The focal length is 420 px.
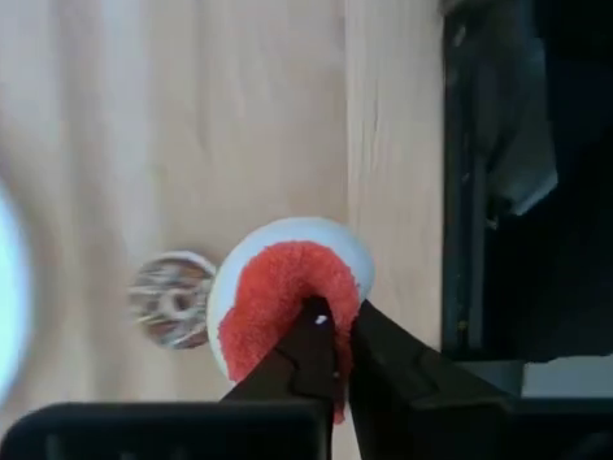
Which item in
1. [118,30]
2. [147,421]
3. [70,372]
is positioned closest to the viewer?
[147,421]

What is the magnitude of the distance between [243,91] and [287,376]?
0.503 feet

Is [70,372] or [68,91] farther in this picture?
[70,372]

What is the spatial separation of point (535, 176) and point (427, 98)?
0.060 m

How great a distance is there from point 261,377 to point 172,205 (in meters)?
0.153

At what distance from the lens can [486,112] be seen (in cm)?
18.4

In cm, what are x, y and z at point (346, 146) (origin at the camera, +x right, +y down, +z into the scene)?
(1.8, -3.8, 19.2)

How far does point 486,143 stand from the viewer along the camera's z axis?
0.615 ft

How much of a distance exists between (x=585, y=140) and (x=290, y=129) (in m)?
0.129

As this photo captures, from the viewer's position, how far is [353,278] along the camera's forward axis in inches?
3.98

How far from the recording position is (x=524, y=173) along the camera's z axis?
191 mm

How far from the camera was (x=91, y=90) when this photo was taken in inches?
7.60

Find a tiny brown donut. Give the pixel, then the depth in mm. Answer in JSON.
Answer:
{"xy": [174, 299], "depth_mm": 195}

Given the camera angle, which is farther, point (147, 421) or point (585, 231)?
point (585, 231)

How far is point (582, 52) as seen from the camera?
0.178 meters

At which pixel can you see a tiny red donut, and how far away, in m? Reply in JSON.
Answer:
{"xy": [282, 302], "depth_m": 0.102}

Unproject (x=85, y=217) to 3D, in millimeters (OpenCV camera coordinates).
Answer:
(-111, -6, 206)

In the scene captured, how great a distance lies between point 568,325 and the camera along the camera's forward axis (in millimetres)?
208

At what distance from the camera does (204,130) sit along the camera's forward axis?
194 mm

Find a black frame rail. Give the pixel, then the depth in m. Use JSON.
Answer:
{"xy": [464, 191], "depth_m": 0.193}
